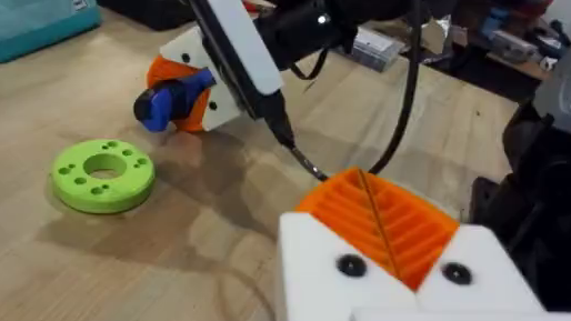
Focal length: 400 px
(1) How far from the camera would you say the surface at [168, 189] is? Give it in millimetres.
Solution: 393 mm
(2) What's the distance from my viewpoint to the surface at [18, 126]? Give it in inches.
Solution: 16.0 in
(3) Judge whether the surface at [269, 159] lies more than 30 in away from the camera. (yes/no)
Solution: No
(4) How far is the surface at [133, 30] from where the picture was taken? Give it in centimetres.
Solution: 66.2 cm
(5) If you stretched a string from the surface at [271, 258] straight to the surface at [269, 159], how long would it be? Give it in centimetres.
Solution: 15.0 cm
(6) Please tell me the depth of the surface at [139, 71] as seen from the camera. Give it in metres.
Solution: 0.561 m
